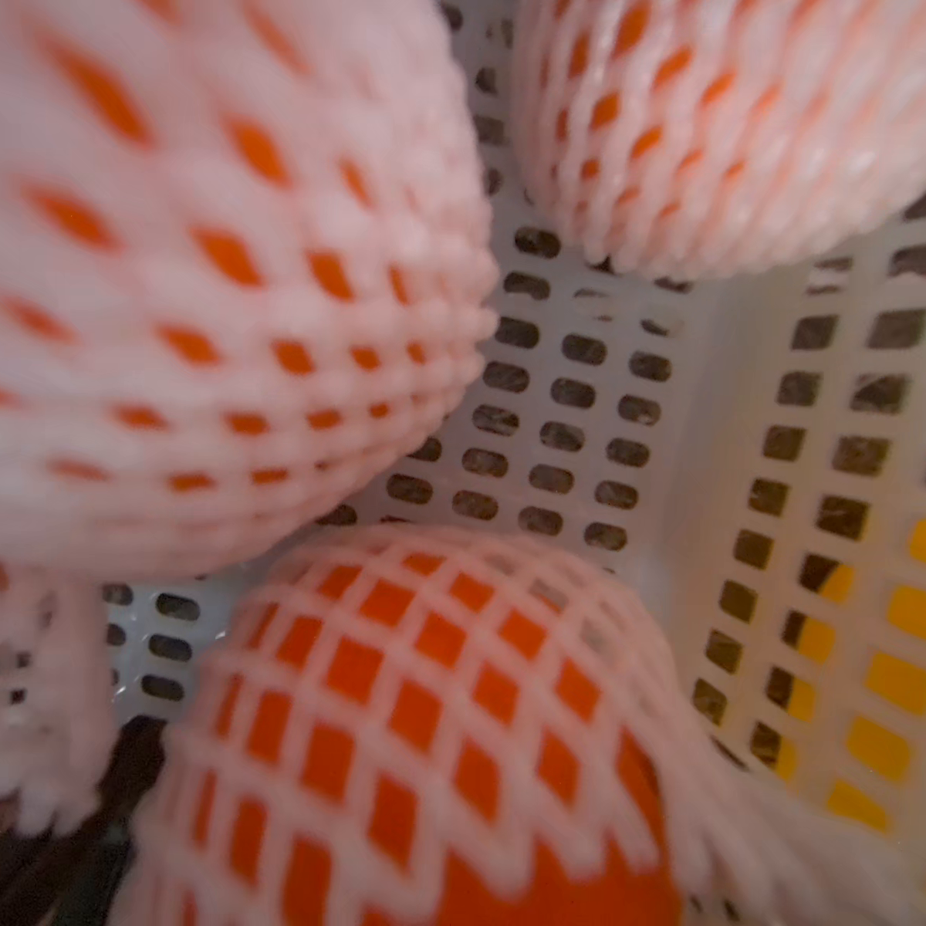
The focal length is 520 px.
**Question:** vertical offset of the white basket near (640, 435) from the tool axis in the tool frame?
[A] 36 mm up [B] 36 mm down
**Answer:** A

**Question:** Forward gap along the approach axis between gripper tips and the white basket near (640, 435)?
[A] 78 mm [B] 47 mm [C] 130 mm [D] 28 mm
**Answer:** B

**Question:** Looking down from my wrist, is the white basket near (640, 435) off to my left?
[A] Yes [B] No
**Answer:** B

